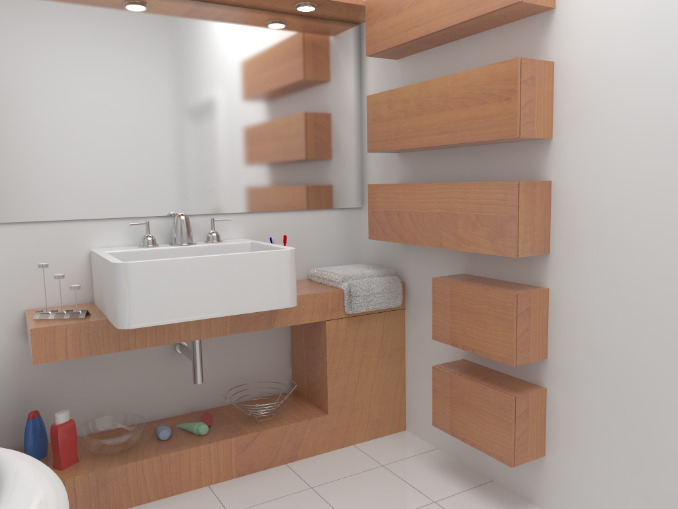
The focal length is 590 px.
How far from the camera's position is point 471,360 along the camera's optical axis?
2347mm

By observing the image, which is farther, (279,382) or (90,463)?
(279,382)

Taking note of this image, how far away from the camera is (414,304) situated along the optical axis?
8.66 feet

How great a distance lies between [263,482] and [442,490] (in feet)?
2.28

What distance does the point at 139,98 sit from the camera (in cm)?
236

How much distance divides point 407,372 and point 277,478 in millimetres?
763

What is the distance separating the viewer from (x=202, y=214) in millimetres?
2548

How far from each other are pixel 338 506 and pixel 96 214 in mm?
1447

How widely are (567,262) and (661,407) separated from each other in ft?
1.66

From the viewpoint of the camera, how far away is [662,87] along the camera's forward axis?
63.1 inches

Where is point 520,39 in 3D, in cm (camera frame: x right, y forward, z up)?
(62, 201, 74)

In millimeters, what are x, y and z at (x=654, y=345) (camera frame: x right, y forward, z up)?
(902, 1679, -260)

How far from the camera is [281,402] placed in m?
2.57

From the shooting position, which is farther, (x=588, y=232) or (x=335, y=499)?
(x=335, y=499)

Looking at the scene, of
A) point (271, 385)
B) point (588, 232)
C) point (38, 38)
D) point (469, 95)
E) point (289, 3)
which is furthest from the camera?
point (271, 385)

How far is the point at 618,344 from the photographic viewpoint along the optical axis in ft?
5.83

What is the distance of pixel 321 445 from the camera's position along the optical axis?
100 inches

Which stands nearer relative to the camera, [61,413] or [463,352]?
[61,413]

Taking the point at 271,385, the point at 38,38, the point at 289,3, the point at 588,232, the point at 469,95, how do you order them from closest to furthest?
1. the point at 588,232
2. the point at 469,95
3. the point at 38,38
4. the point at 289,3
5. the point at 271,385

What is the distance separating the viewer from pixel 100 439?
2300mm

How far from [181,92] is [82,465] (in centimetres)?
150

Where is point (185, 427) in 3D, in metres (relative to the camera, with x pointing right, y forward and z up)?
(-0.63, 2.41, -0.71)

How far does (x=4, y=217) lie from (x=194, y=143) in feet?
2.55
